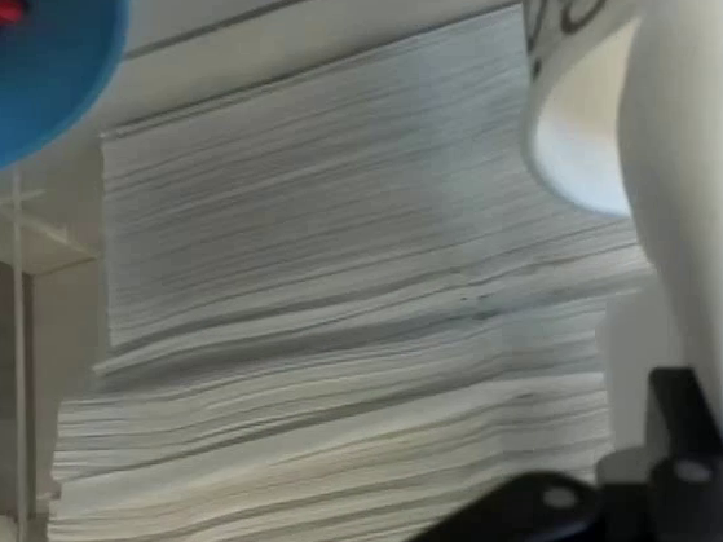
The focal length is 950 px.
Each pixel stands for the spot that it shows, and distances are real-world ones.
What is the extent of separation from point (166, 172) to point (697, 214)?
0.230 meters

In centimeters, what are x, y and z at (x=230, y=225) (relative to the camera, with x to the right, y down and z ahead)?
(-4.1, -1.4, 31.7)

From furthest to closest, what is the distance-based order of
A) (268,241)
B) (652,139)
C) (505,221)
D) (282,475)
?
1. (268,241)
2. (505,221)
3. (282,475)
4. (652,139)

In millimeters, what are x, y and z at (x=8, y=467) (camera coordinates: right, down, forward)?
(-140, 80, 407)

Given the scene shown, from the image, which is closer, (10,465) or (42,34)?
(42,34)

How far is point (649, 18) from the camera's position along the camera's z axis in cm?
14.1

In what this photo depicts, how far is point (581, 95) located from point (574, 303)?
0.336ft

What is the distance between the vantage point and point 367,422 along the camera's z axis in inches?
10.21

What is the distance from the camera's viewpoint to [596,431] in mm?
238

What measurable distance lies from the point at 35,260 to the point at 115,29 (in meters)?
0.246

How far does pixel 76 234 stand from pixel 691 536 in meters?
0.356

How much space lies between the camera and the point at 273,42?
1.046 ft

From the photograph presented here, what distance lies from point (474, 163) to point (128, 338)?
0.122 meters

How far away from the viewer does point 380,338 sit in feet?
0.905

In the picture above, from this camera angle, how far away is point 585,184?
0.191 meters

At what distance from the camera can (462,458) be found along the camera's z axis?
24.7cm

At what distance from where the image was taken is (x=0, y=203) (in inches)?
15.63

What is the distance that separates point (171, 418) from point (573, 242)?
126 millimetres

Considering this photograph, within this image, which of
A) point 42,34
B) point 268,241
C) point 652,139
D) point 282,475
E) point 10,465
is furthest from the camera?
point 10,465

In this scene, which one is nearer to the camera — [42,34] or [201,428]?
[42,34]

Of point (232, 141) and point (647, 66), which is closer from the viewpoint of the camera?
point (647, 66)

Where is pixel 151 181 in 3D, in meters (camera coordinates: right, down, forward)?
(-0.068, -0.029, 0.336)

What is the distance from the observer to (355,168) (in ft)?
1.010
